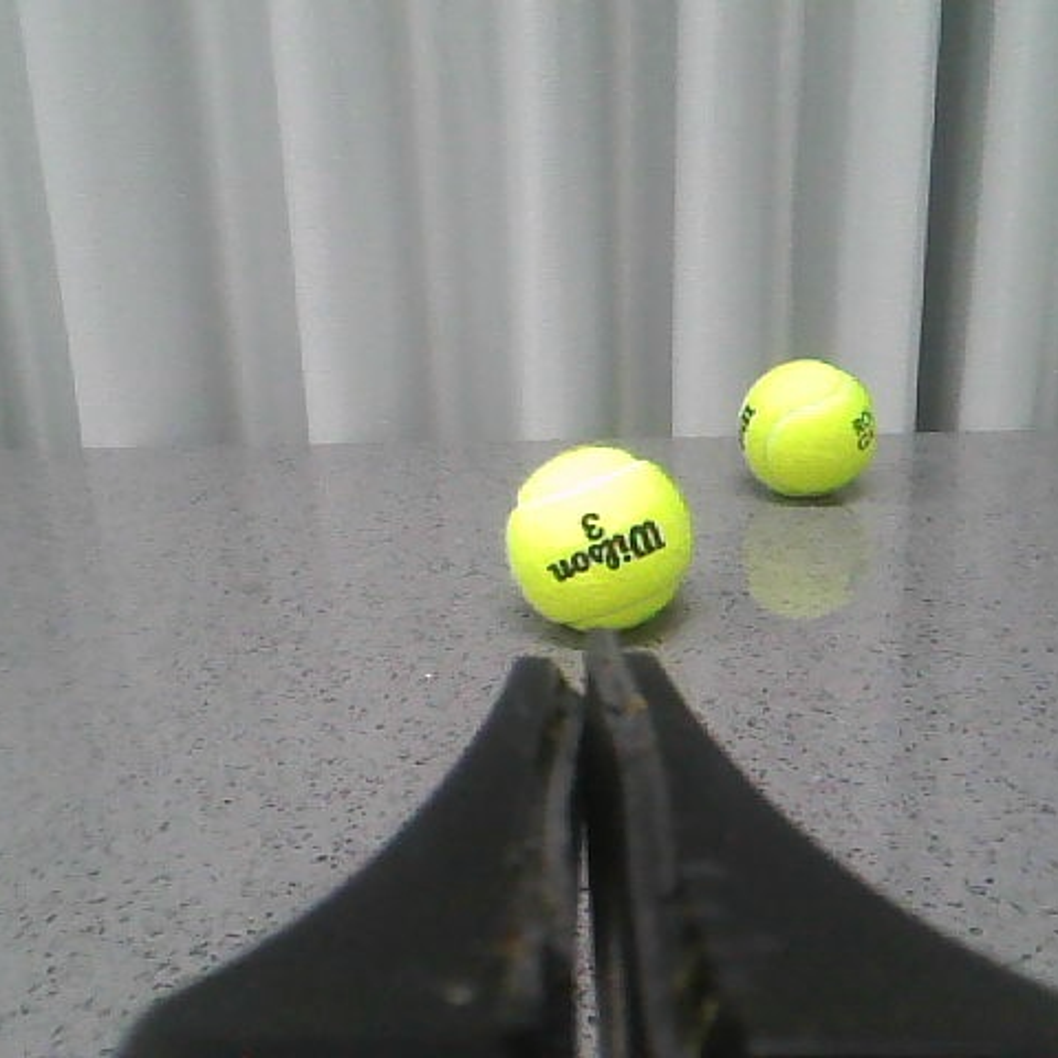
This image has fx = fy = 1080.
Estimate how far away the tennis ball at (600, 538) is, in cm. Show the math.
Physical span: about 6.8 cm
Endpoints: (505, 538), (693, 538)
Apparent span = 693 - 505 = 188 px
Depth = focal length * physical span / apparent span = 1080 * 6.8 / 188 = 39.1 cm
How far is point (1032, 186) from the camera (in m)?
0.62
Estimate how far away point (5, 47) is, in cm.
63.1
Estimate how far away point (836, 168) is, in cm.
64.2
